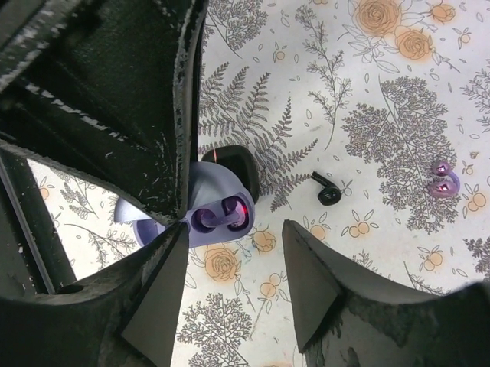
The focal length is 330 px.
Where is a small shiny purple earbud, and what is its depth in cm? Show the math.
Pixel: (444, 189)
Opposite edges: (441, 197), (449, 163)
Apparent span = √((449 - 441)² + (197 - 163)²) = 35 px
Real span ≈ 2.8 cm
Distance from the camera = focal length × real span / apparent span = 330 × 2.8 / 35 = 26.4 cm
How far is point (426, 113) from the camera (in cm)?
27.6
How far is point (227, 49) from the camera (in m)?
0.294
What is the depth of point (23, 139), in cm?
9.8
